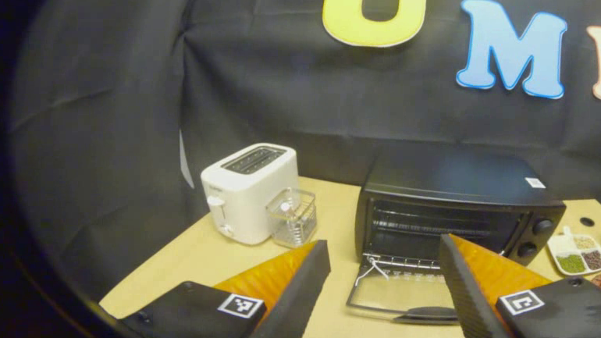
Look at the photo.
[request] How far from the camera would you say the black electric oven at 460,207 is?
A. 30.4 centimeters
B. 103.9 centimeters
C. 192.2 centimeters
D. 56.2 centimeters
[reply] A
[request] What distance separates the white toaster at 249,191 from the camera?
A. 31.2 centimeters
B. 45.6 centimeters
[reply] B
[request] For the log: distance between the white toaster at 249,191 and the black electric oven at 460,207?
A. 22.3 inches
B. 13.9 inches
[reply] B
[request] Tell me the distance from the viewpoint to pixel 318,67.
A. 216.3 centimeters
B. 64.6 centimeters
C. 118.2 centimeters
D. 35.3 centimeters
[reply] B
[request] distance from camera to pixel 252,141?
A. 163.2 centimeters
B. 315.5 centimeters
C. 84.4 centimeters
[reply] C
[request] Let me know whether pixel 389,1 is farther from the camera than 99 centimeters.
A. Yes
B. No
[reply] B
